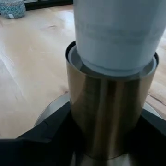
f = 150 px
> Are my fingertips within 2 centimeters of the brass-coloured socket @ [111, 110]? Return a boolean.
false
